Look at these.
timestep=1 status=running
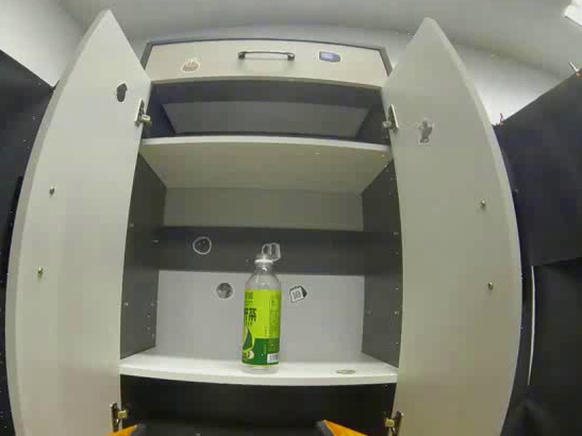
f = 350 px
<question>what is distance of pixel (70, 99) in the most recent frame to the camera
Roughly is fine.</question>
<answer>31 cm</answer>
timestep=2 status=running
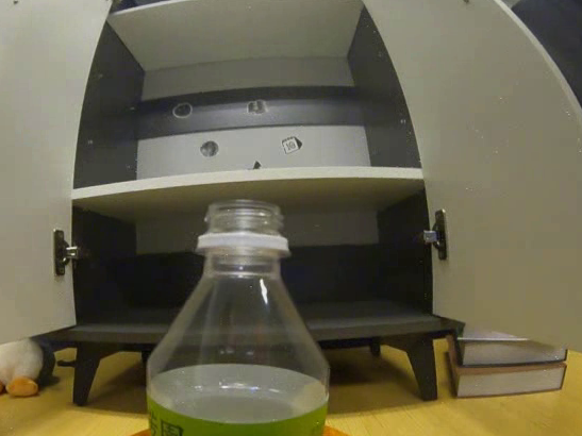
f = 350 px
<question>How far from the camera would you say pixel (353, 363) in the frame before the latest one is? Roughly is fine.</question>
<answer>58 cm</answer>
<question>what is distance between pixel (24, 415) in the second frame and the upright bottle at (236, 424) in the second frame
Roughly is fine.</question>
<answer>40 cm</answer>
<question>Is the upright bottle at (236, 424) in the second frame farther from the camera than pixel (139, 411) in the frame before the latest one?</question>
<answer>Nope</answer>
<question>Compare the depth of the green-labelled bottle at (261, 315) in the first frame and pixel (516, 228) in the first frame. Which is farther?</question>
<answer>The green-labelled bottle at (261, 315) in the first frame</answer>
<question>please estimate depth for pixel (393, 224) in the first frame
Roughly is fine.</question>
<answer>60 cm</answer>
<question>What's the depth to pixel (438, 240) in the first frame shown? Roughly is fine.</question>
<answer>41 cm</answer>
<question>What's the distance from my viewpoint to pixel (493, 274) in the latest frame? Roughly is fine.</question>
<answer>26 cm</answer>
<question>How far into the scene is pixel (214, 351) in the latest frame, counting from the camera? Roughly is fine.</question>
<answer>9 cm</answer>
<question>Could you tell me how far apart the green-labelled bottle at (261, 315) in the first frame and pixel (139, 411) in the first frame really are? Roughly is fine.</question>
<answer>33 cm</answer>
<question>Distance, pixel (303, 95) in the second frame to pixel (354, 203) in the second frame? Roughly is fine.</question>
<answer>33 cm</answer>
